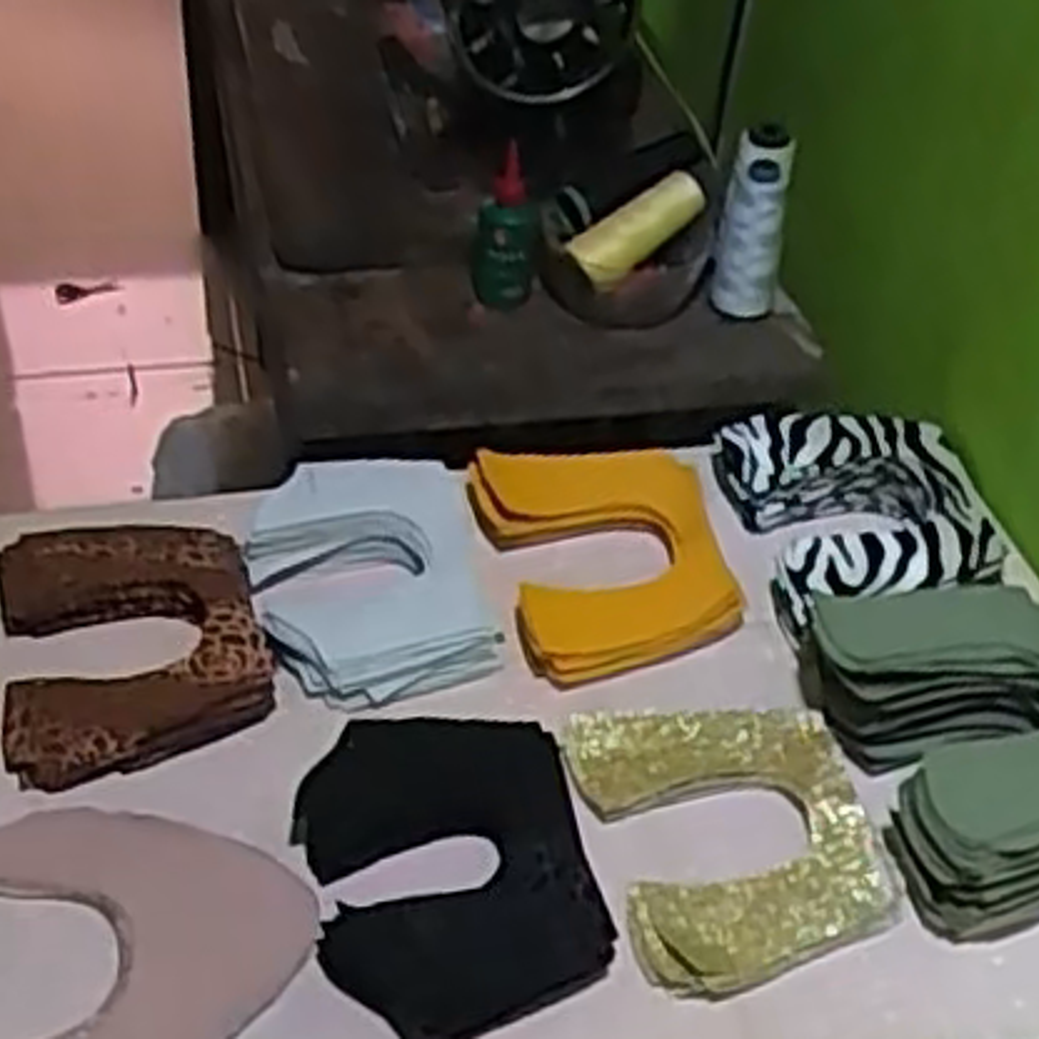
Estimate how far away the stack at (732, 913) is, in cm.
74.6
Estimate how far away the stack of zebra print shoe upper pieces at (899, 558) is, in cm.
89.6
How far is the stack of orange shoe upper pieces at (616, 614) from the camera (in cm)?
87.4
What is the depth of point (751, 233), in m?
1.071
